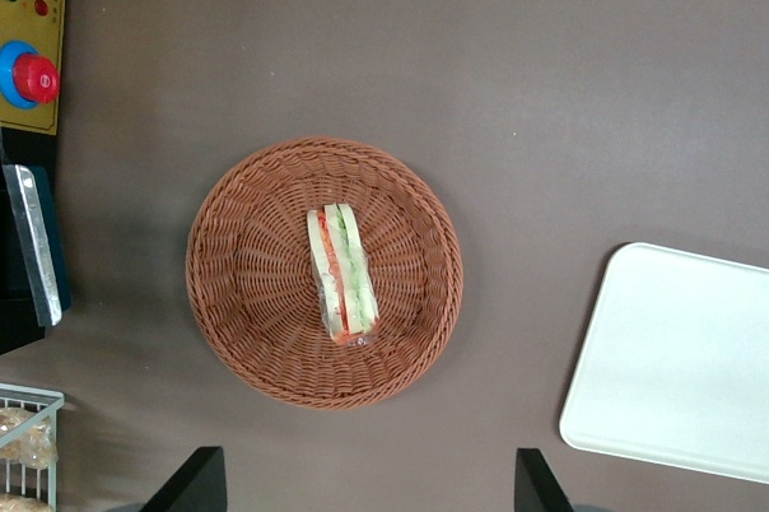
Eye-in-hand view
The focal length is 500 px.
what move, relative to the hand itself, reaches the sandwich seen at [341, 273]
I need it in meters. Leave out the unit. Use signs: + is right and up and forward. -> (-0.053, 0.022, 0.327)
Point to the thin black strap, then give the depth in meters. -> not in the image
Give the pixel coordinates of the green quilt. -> green quilt not visible
